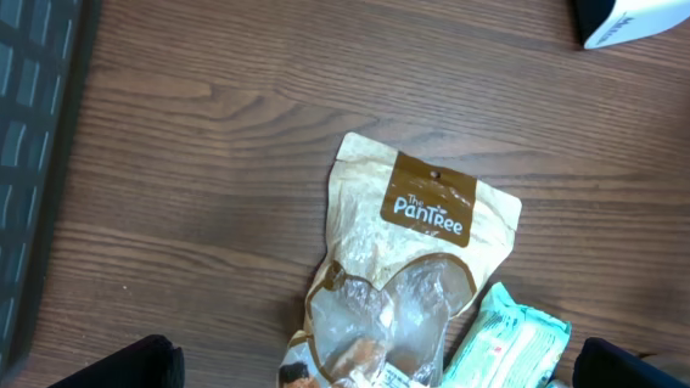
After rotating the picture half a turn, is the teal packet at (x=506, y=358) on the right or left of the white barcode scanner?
Right

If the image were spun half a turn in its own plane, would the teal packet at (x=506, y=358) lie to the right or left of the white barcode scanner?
Right

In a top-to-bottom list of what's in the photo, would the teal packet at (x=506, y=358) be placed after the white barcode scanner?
Yes

